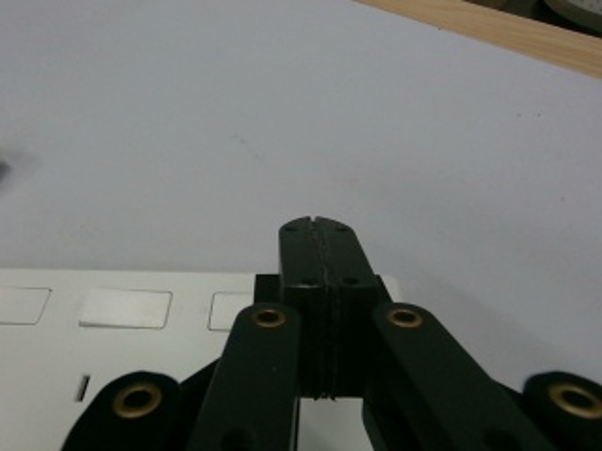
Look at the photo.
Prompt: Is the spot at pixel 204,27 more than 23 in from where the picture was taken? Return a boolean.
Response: false

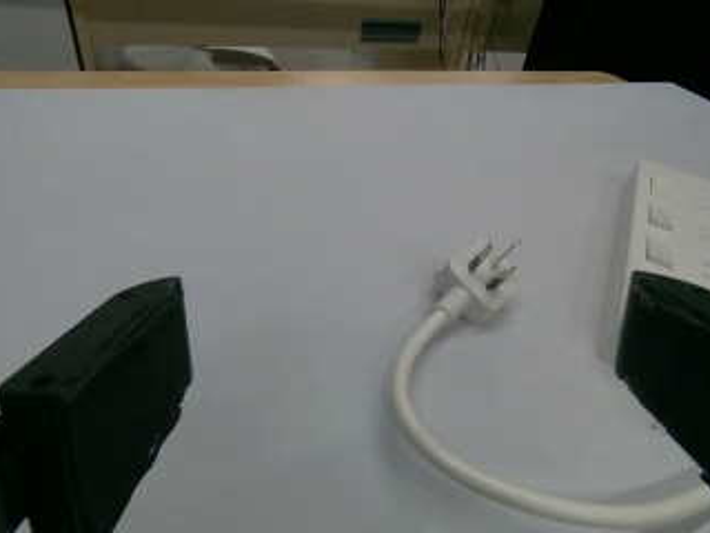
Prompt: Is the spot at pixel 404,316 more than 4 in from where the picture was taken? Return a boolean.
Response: true

